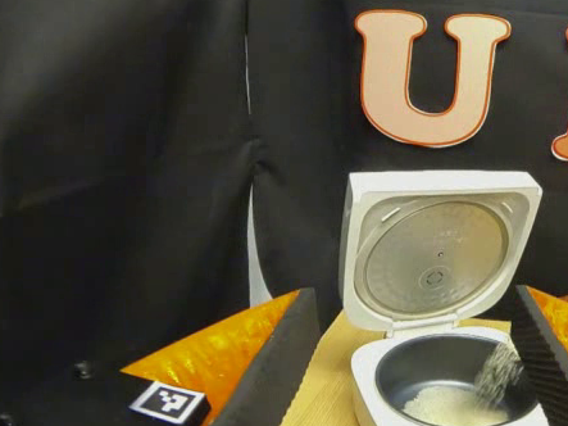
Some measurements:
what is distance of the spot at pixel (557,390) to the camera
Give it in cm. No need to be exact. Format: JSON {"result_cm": 8}
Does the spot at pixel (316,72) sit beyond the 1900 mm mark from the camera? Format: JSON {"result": false}
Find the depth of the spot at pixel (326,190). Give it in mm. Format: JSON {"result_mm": 940}
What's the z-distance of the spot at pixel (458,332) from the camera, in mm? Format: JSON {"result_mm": 437}
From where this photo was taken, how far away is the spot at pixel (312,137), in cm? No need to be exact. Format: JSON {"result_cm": 90}
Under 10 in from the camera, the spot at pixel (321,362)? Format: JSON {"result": false}
